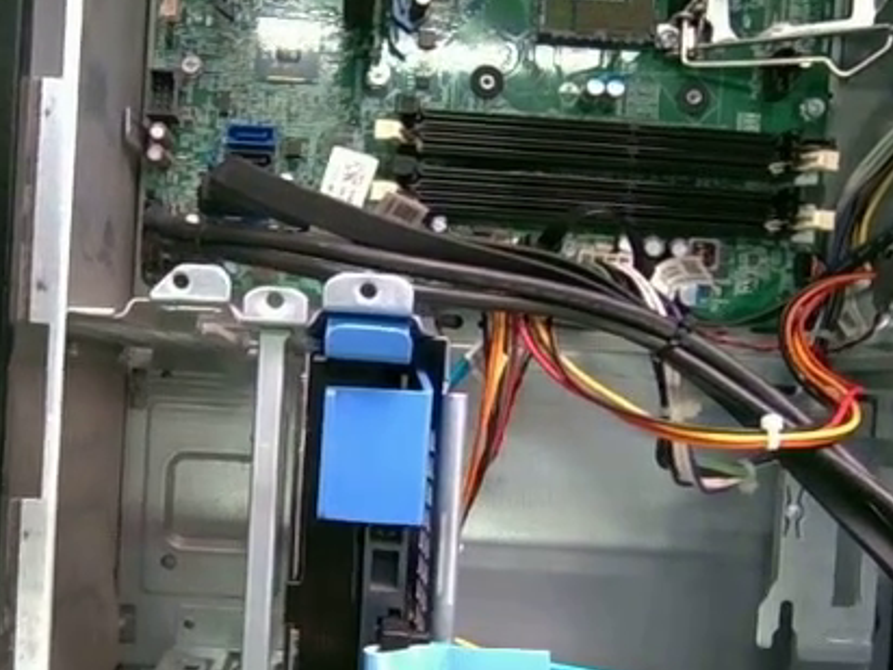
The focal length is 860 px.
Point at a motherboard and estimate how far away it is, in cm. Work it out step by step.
Pixel: (441, 48)
Edges: (149, 84), (829, 106)
Span in the image = sqrt((829 - 149)^2 + (106 - 84)^2) = 680 px
Physical span ≈ 24.3 cm
Depth = focal length * physical span / span in the image = 860 * 24.3 / 680 = 30.7 cm
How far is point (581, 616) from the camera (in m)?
0.328
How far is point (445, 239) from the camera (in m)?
0.238
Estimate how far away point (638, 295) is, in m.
0.269
